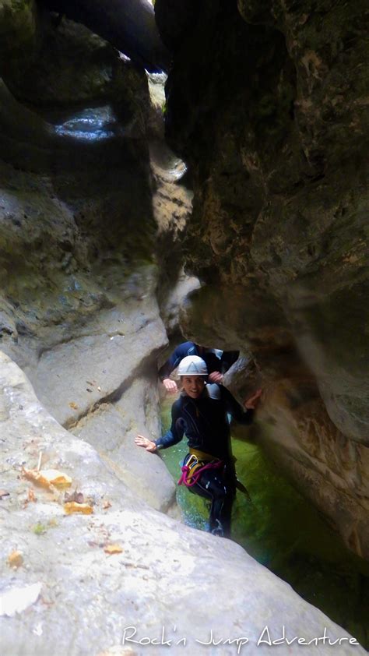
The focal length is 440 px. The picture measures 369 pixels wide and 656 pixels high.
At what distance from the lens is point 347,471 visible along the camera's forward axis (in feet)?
11.4

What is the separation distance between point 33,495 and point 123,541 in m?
0.41

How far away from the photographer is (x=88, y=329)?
4.70m

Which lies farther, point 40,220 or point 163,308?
point 163,308

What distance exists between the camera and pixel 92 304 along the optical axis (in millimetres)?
4949

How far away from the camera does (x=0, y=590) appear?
1.14 m

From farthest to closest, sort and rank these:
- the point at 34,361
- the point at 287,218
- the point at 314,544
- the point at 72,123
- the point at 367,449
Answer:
the point at 72,123 > the point at 314,544 > the point at 34,361 > the point at 367,449 > the point at 287,218

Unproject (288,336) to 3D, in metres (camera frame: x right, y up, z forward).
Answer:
(0.91, -0.08, 3.88)

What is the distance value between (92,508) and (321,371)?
5.83 feet

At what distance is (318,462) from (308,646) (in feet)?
9.43

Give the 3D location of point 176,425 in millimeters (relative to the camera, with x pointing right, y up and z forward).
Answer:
(-71, -847, 3855)

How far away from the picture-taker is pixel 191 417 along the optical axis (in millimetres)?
3709

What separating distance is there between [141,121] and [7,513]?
20.0 ft

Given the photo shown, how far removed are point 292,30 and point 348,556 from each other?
14.1 feet

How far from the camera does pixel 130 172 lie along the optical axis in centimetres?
627

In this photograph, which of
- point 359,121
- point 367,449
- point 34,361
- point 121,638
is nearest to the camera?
point 121,638

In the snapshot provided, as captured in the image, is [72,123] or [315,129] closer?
[315,129]

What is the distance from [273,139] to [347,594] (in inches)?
148

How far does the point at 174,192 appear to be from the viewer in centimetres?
726

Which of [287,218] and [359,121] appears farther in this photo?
[287,218]

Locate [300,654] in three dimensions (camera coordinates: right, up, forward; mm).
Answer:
(301, -851, 1159)

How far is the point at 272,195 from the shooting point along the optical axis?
101 inches

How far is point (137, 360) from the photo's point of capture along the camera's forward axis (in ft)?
15.5
